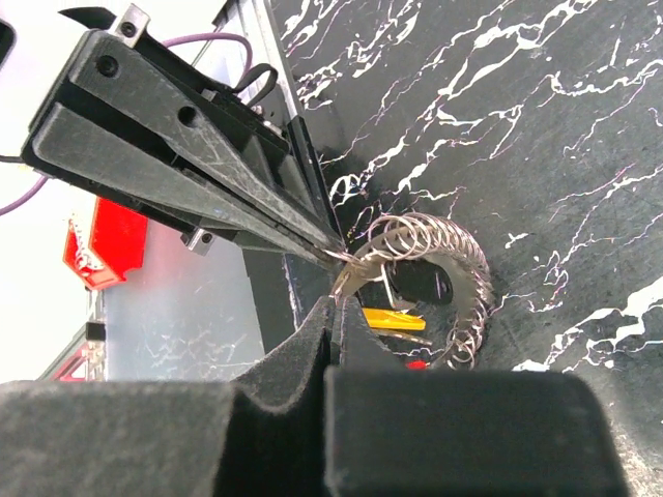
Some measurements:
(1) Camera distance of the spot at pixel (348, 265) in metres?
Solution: 0.181 m
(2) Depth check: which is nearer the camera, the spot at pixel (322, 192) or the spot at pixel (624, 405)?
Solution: the spot at pixel (624, 405)
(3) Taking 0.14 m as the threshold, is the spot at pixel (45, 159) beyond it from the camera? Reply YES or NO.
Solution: YES
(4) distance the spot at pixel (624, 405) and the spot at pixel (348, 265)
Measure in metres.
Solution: 0.167 m
